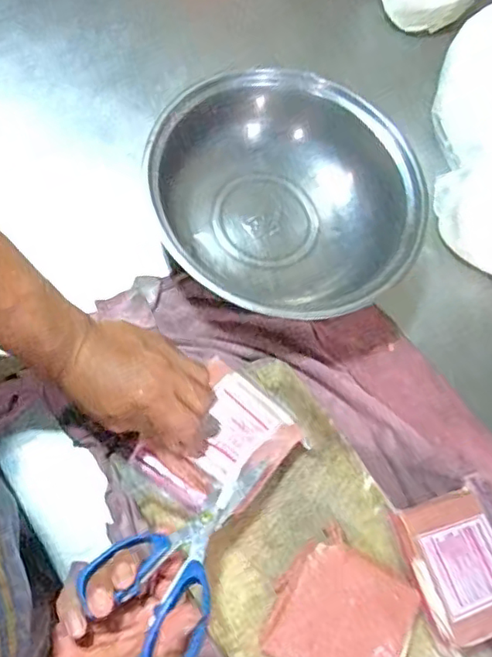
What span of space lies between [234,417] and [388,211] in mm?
259

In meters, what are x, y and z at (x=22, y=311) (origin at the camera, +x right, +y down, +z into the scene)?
(-0.160, -0.013, 0.406)

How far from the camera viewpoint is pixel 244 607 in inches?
20.46

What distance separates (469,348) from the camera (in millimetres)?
674

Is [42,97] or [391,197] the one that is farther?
[42,97]

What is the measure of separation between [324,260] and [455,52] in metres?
0.32

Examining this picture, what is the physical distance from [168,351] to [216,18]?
23.82 inches

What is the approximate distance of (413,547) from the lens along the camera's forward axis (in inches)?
21.58

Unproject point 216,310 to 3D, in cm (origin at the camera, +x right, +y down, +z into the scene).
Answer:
(-3.3, -2.2, 62.0)

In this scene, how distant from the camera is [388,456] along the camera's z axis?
611mm

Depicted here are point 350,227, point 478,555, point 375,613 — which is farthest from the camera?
point 350,227

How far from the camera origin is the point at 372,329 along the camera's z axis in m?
0.66

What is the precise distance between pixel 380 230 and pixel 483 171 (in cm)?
18.7

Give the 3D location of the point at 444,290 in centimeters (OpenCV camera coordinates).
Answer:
(21.2, -4.7, 68.9)

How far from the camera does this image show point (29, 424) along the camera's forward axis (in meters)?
0.56

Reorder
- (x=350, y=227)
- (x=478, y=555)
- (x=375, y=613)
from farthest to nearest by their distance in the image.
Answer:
(x=350, y=227) → (x=478, y=555) → (x=375, y=613)

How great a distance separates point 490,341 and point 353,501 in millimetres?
239

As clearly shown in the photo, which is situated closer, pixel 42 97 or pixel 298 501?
pixel 298 501

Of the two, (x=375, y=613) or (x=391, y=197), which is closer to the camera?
(x=375, y=613)

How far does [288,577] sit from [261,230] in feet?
1.11

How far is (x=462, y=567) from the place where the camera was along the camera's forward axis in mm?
562

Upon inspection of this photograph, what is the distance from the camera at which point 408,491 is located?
60.5cm

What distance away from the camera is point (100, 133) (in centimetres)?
67.0
